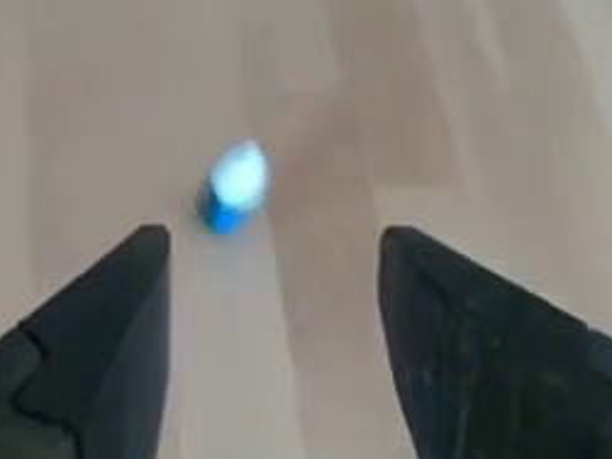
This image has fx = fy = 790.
distance to point (274, 208) minus distance to point (52, 413):
10 in
point (32, 76) distance from lens:
12 in
nearest pick (point (535, 157), point (369, 289)):
Point (369, 289)
straight-line distance point (535, 157) to point (369, 289):
5 in
point (520, 179) distance from viewpoint:
15 in
straight-line distance point (52, 413) to point (274, 208):
10 in
point (247, 128) distance to camera:
13 in
